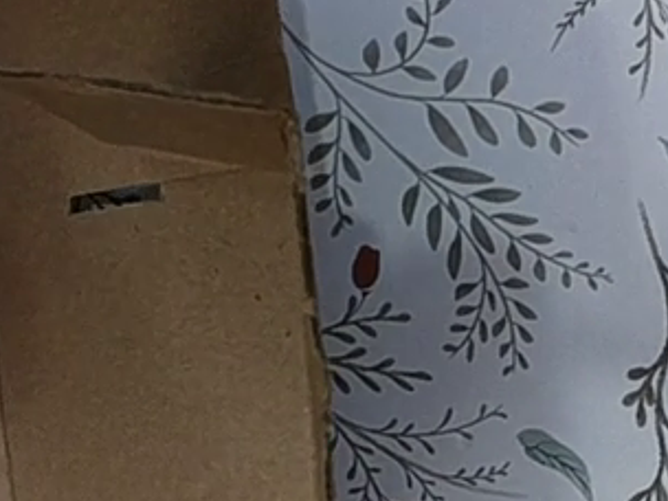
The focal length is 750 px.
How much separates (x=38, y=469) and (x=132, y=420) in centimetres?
3.8

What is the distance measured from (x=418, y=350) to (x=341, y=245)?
2.9cm

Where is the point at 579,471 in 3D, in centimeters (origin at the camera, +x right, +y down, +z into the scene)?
(5.5, 5.0, 15.9)

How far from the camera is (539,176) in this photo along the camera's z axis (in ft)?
0.52

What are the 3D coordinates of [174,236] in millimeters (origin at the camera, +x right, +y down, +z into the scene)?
(-34, -3, 158)

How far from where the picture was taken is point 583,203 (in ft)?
0.52

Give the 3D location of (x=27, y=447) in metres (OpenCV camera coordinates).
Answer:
(-0.079, 0.051, 0.179)

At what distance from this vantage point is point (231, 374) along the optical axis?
15.2 centimetres

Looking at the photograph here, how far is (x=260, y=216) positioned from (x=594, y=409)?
8.5cm

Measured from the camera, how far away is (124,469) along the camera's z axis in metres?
0.17

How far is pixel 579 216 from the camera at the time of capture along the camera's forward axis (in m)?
0.16

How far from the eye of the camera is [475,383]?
164 mm

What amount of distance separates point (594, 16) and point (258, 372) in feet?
0.35

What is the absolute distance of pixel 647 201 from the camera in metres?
0.15

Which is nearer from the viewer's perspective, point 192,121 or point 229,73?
point 192,121

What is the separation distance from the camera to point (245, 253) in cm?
15.0

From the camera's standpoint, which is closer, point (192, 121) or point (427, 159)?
point (192, 121)

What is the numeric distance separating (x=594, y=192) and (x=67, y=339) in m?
0.13

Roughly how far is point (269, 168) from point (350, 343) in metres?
0.05

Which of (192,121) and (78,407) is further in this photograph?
(78,407)

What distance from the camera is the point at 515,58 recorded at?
0.16m
